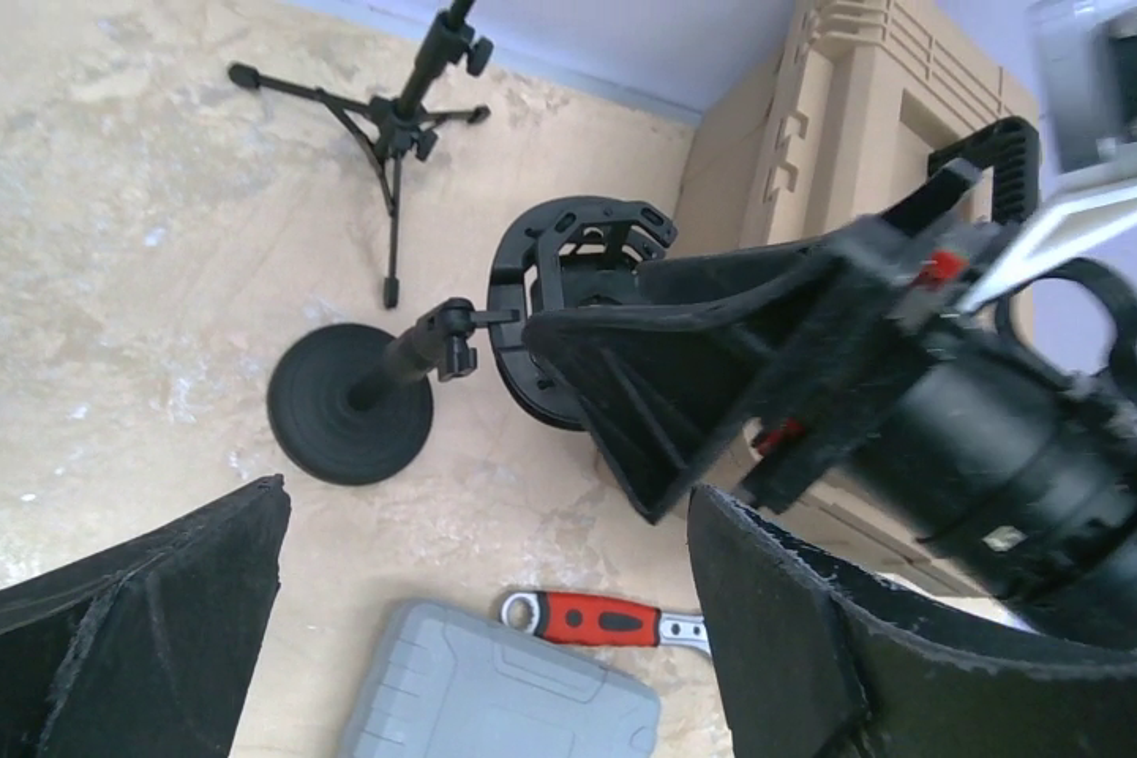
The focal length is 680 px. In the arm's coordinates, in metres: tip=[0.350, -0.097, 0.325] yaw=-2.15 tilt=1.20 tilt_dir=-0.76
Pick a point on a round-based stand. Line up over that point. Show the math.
Round-based stand: pixel (349, 442)
Going straight down, the gripper lands at: (283, 566)
Error right in the image ≈ 0.032 m
Error up in the image ≈ 0.078 m
Image right, in the arm's axes = (cos(yaw), sin(yaw)) = (cos(-2.15), sin(-2.15)) = (-0.547, -0.837)
Image up, in the arm's axes = (-sin(yaw), cos(yaw)) = (0.837, -0.547)
Move = error right * image right + error up * image up = 0.032 * (-0.547, -0.837) + 0.078 * (0.837, -0.547) = (0.048, -0.069) m
New position = tip + move = (0.350, -0.097) + (0.048, -0.069) = (0.398, -0.166) m
Length of the move = sqrt(0.048^2 + (-0.069)^2) = 0.084 m
Lined up to begin with (within 0.02 m)? 0.084 >= 0.02, so no
